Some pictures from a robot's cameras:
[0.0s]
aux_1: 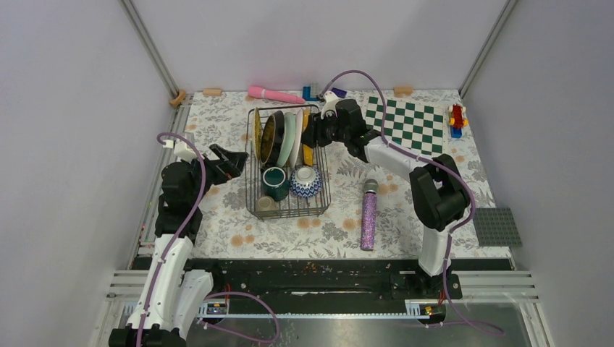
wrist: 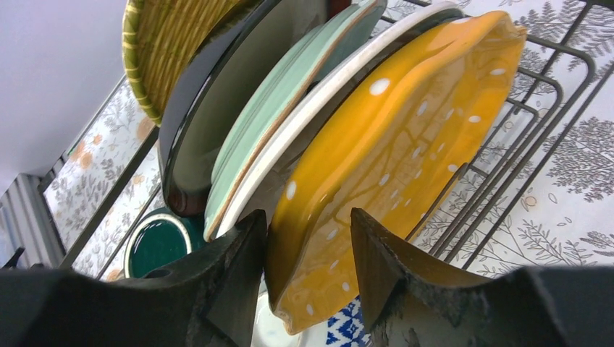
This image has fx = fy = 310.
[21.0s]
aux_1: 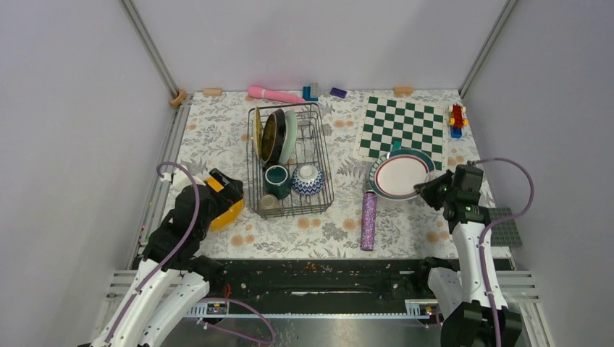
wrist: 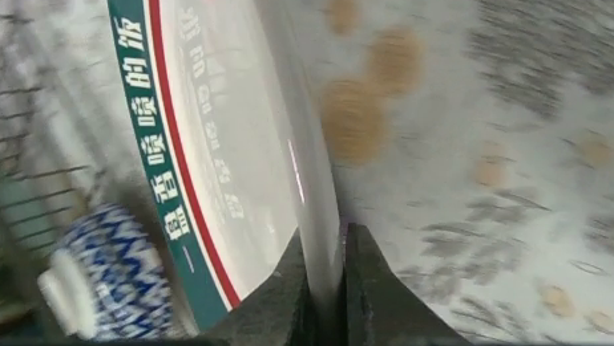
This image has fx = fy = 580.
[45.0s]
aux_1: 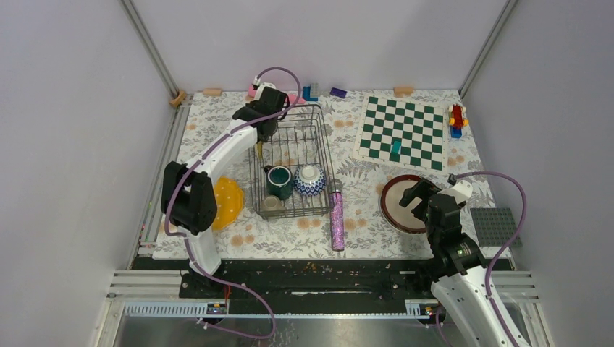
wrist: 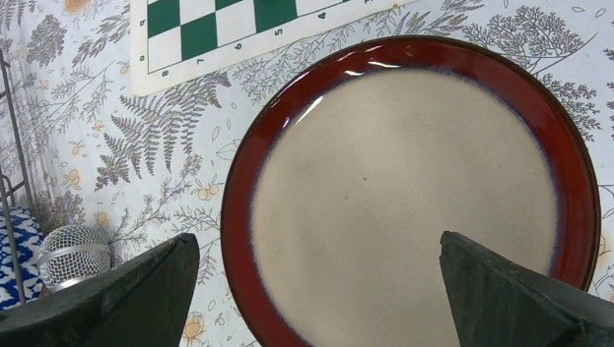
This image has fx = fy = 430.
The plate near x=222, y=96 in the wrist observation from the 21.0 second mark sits 20.6 centimeters from the camera.
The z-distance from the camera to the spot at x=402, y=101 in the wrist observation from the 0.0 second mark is 11.1 centimeters.
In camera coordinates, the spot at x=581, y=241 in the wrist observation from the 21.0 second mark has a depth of 22.6 centimeters.
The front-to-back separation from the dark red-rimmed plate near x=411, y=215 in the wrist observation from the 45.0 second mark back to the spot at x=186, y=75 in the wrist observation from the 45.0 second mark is 13.2 centimeters.
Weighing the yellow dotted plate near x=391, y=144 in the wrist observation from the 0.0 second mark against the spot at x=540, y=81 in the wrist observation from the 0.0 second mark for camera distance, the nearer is the yellow dotted plate near x=391, y=144 in the wrist observation from the 0.0 second mark.
